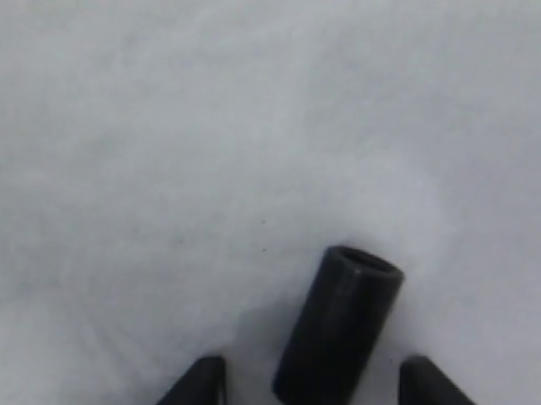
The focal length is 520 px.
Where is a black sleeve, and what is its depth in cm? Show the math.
Position in the image: (340, 332)
Endpoints: (298, 318), (372, 349)
Apparent size = √((372 - 298)² + (349 - 318)²) = 80 px
Actual size ≈ 1.8 cm
Distance = focal length · actual size / apparent size = 520 · 1.8 / 80 = 11.7 cm
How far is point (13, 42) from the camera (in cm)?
10.1
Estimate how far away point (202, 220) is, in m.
0.12
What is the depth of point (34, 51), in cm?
10.3
